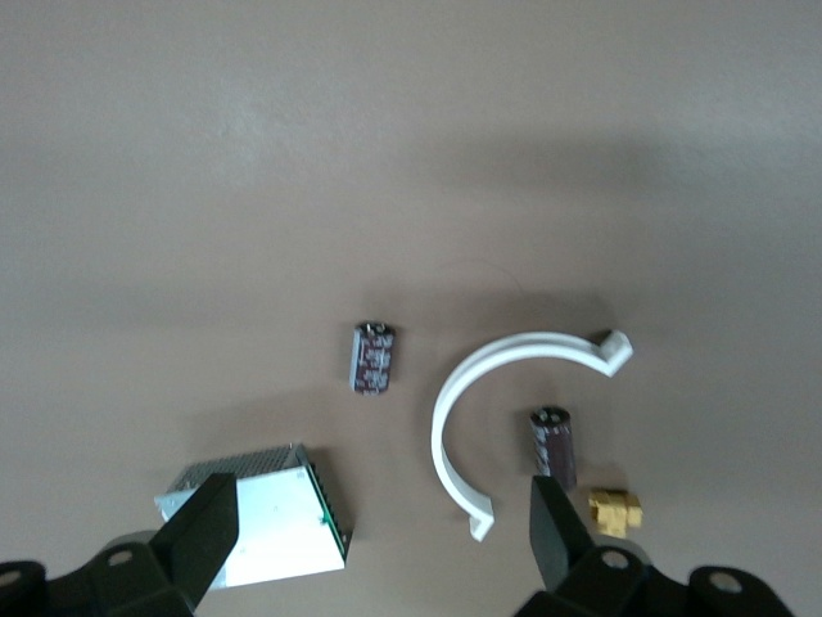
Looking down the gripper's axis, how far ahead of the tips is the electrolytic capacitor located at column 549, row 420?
20.5 centimetres more.
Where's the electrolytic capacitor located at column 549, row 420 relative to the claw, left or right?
Right, that's it.
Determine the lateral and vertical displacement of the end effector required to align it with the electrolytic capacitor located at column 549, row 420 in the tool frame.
Shift 11.0 centimetres to the right and 3.6 centimetres down.
